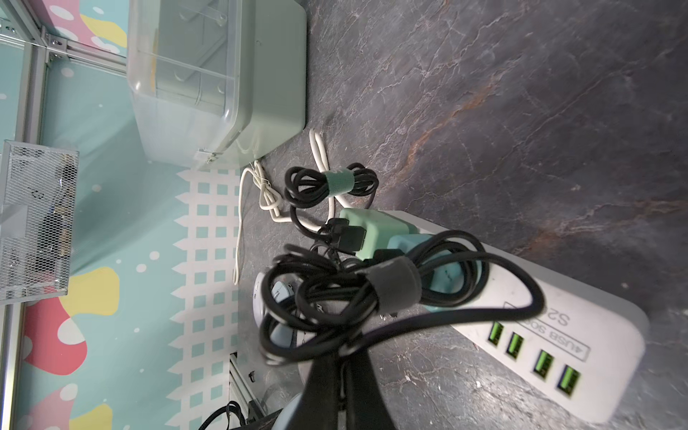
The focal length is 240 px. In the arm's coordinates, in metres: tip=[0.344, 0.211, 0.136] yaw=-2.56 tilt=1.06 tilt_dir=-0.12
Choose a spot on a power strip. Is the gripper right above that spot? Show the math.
Power strip: at (574, 351)
Spot straight below the gripper: (484, 301)
Gap right in the picture ~ 0.050 m
Gap up in the picture ~ -0.008 m
Picture right, in the arm's axes = (cos(yaw), sin(yaw)) = (cos(-2.56), sin(-2.56)) = (-0.836, -0.549)
Picture up, in the arm's axes = (-sin(yaw), cos(yaw)) = (0.549, -0.836)
Move = gap right * picture right + gap up * picture up = 0.050 * (-0.836, -0.549) + (-0.008) * (0.549, -0.836) = (-0.046, -0.021) m
Goal = tip + move = (0.344, 0.211) + (-0.046, -0.021) = (0.298, 0.190) m
Distance to move = sqrt((-0.046)**2 + (-0.021)**2) = 0.051 m
Lined up (within 0.02 m)? 0.051 >= 0.02, so no
